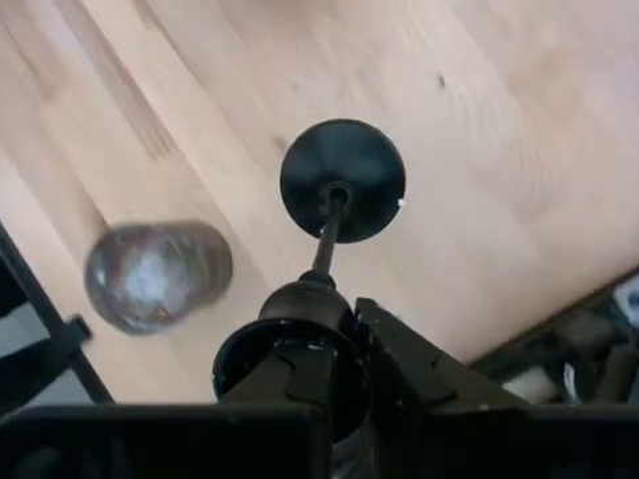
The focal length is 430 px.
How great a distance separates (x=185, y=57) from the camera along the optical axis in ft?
1.18

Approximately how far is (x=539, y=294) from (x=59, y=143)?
1.412 feet

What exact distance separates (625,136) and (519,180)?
0.07 m

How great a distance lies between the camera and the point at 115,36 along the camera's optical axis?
0.37 metres

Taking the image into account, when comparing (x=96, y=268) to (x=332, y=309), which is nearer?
(x=332, y=309)

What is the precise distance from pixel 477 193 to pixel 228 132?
0.20 metres

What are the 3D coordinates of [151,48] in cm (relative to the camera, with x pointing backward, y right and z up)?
(-36.5, -14.6, 16.5)

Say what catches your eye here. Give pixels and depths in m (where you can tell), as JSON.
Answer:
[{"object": "candle stick holder", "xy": [341, 178], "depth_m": 0.168}, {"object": "clear glass jar", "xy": [159, 274]}]

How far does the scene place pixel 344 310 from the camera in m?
0.10

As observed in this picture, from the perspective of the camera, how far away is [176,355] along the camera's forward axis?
1.256ft

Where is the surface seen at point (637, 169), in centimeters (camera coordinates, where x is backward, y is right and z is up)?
(-31.4, 22.4, 4.9)

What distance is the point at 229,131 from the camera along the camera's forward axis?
1.177 feet

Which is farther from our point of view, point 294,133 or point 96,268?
point 294,133

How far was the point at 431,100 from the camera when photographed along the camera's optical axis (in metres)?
0.33

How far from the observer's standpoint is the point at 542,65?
31.9cm

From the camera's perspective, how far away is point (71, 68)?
37.8 cm

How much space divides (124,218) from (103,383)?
0.16 m
